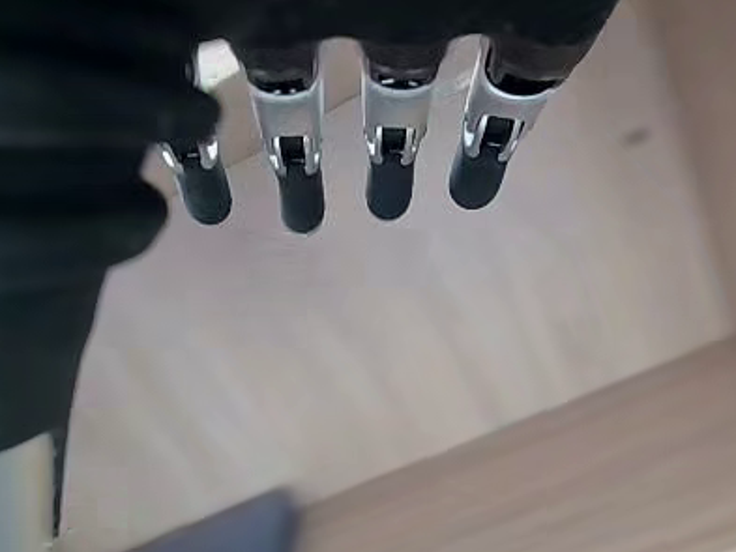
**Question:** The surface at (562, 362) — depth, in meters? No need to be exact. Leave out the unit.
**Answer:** 0.56

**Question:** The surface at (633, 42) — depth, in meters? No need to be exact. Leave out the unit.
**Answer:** 0.50

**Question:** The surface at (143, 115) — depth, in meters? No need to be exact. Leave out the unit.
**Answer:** 0.06

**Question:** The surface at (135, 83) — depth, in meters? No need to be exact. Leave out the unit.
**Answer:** 0.06

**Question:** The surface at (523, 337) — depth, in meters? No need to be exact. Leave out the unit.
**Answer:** 0.56

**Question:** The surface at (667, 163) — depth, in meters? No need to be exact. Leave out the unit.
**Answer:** 0.52

